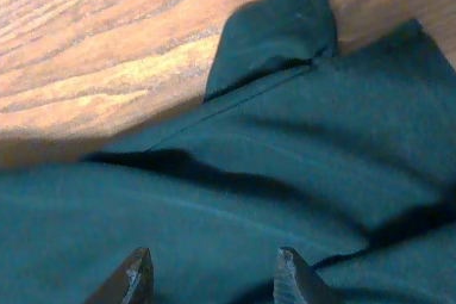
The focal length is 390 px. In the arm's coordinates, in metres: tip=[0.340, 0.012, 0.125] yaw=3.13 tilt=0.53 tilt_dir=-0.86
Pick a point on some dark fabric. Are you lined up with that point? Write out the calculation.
Dark fabric: at (335, 157)
Spot straight below the gripper: (299, 190)
Gap right in the picture ~ 0.019 m
Gap up in the picture ~ 0.019 m
Picture right, in the arm's axes = (cos(yaw), sin(yaw)) = (cos(3.13), sin(3.13)) = (-1.000, 0.012)
Picture up, in the arm's axes = (-sin(yaw), cos(yaw)) = (-0.012, -1.000)
Move = gap right * picture right + gap up * picture up = 0.019 * (-1.000, 0.012) + 0.019 * (-0.012, -1.000) = (-0.019, -0.019) m
Target = tip + move = (0.340, 0.012) + (-0.019, -0.019) = (0.321, -0.007) m
Length of the move = sqrt((-0.019)**2 + (-0.019)**2) = 0.027 m
Lined up (within 0.02 m)? 0.027 >= 0.02, so no
